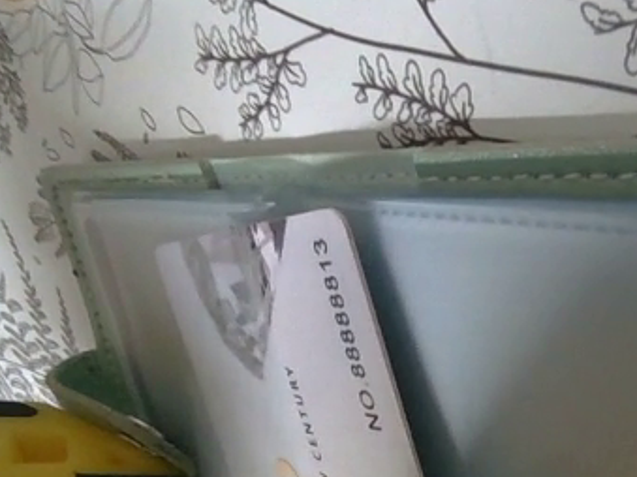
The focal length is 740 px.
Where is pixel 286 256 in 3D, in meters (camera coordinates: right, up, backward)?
(-0.004, -0.002, -0.096)

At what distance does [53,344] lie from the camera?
0.21 m

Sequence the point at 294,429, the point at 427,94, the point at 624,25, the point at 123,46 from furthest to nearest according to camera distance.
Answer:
the point at 123,46 → the point at 294,429 → the point at 427,94 → the point at 624,25

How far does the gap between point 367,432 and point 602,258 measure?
0.144 ft

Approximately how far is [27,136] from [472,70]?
127 millimetres

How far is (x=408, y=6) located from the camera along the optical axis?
0.277 feet

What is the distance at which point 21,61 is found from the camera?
167 mm

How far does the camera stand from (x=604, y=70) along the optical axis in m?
0.07

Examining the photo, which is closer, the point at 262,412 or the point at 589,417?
the point at 589,417

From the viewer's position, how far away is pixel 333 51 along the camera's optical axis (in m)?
0.10

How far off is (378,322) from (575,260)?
3.1cm

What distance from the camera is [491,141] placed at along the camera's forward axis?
81 millimetres

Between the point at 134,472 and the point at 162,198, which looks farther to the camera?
the point at 134,472

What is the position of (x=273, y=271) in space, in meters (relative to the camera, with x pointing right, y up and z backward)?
(-0.006, -0.005, -0.100)

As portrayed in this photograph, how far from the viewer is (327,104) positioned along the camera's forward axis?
99 millimetres

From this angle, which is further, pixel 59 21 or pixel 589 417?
pixel 59 21

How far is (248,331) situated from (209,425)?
0.108 ft

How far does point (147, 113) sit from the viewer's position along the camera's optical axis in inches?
5.30

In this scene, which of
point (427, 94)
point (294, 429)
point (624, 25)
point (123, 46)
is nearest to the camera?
point (624, 25)

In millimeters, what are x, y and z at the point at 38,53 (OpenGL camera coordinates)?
(-55, 36, -160)

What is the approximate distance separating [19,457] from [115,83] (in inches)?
2.90

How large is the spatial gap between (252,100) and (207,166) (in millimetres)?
16

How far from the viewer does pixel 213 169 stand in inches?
4.80
